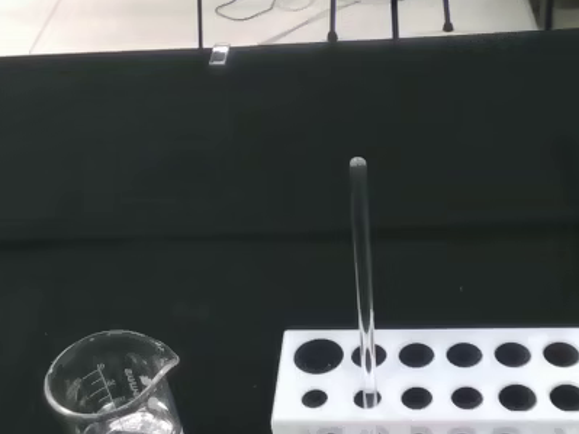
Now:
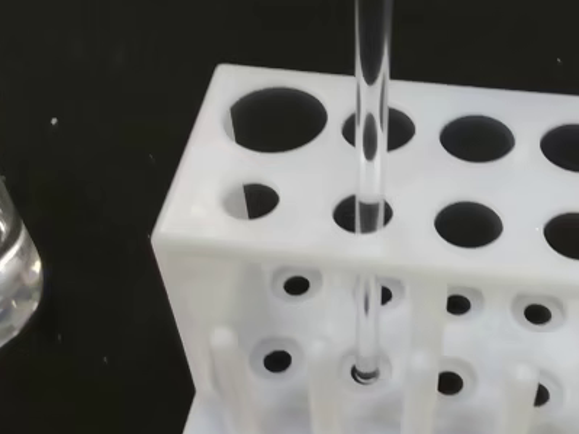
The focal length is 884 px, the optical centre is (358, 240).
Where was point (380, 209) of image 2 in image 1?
[375, 395]
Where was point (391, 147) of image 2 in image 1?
[377, 364]
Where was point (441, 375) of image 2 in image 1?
out of view
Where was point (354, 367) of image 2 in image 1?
out of view
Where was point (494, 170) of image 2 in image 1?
[425, 370]
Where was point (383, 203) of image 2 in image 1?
[376, 392]
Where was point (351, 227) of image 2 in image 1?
[362, 405]
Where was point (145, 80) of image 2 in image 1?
[221, 327]
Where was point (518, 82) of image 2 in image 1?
[439, 304]
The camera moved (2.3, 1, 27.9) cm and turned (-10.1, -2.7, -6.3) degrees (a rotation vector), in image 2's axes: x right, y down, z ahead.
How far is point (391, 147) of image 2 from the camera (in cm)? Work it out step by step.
Same point in image 1: (377, 364)
Lens distortion: small
With the camera's turn undone = (377, 364) rotated by (10.1, 2.7, 6.3) degrees = (413, 211)
Shift in y = 211 - 147 = 64 px
Pixels from centre = 211 - 240 = -29 px
Depth = (focal length * move down - pixels from centre * move ahead) / shift = (884 * 1 - (-29) * 27.9) / 64 = (884 - (-809.1)) / 64 = 1693.1 / 64 = 26.5 cm
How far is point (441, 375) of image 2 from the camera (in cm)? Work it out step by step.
Same point in image 1: out of view, so can't triangulate
Depth ~ 30.3 cm
